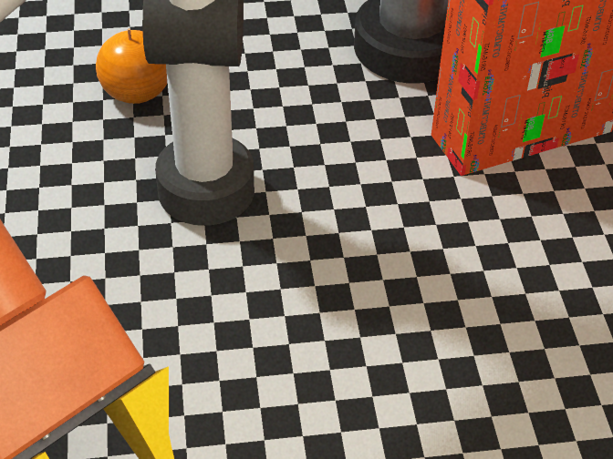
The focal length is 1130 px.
The depth of the surface at column 553, row 155 is 91.6 cm.
The straight-line distance between the surface at column 147, row 303 and the surface at column 570, row 166 is 35.8 cm.
The camera sees the surface at column 142, row 303 at a depth of 80.3 cm.
The picture puts the surface at column 226, row 50 at a depth of 74.0 cm.
